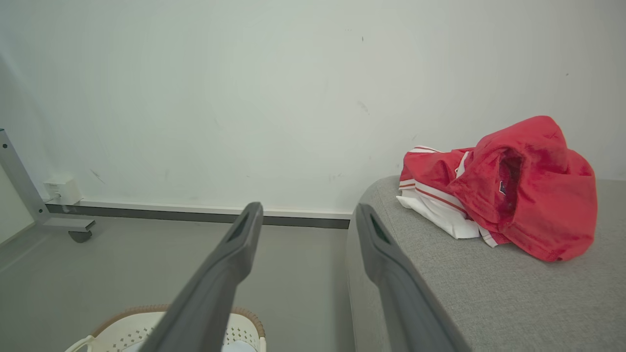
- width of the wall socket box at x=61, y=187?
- 0.098 meters
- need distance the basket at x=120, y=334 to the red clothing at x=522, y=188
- 0.657 meters
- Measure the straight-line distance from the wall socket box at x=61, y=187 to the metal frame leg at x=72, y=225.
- 0.178 meters
